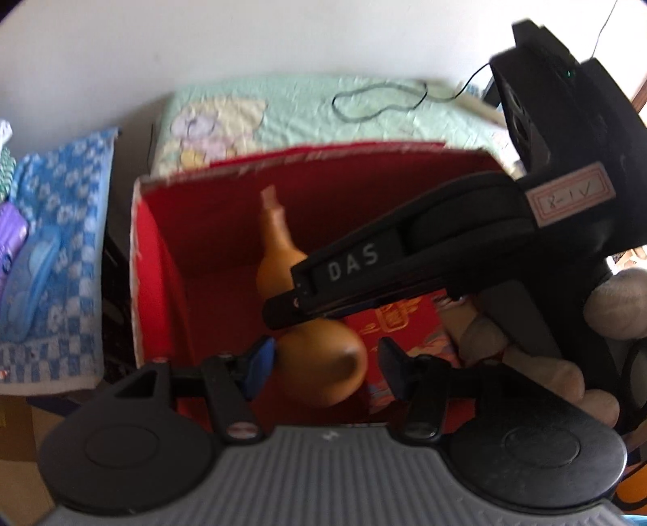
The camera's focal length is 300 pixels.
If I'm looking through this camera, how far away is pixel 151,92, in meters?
0.420 meters.

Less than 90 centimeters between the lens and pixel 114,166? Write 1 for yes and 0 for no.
1

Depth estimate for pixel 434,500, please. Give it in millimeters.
39 millimeters.

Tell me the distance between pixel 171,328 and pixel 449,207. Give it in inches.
7.2 inches.

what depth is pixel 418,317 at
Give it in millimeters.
243 millimeters.

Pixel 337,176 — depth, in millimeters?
216 millimeters.

